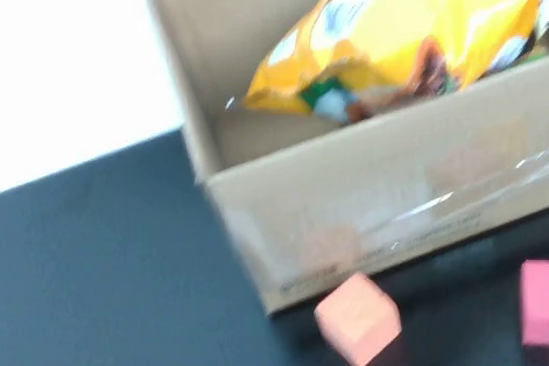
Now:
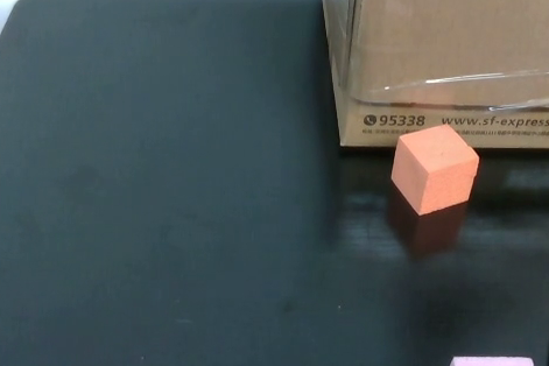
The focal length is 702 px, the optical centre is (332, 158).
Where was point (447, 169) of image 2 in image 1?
[368, 330]
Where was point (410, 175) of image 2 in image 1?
[339, 341]
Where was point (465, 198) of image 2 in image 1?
[396, 335]
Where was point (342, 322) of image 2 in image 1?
out of view
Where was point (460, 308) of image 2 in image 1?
out of view
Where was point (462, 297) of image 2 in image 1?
out of view
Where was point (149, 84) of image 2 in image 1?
[72, 301]
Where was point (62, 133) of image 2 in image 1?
out of view
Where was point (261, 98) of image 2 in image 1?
[181, 277]
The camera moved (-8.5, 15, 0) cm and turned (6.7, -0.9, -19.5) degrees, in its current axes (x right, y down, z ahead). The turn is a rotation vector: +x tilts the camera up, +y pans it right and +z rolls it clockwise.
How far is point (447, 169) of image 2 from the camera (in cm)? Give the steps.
In image 1: (368, 330)
Lens distortion: small
Without the rotation = (368, 330) rotated by (-6.7, 0.9, 19.5) degrees = (304, 423)
Parallax in y = 423 - 169 = 254 px
Pixels from centre = 423 - 158 = 265 px
Depth = (focal length * move down - pixels from centre * move ahead) / parallax = (702 * 15 - 265 * 0) / 254 = (10530 - 0) / 254 = 10530 / 254 = 41.5 cm
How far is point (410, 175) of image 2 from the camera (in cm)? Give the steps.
In image 1: (339, 341)
Lens distortion: small
Without the rotation = (339, 341) rotated by (-6.7, 0.9, 19.5) degrees = (272, 423)
Parallax in y = 423 - 175 = 248 px
Pixels from centre = 423 - 158 = 265 px
Depth = (focal length * move down - pixels from centre * move ahead) / parallax = (702 * 15 - 265 * 0) / 248 = (10530 - 0) / 248 = 10530 / 248 = 42.5 cm
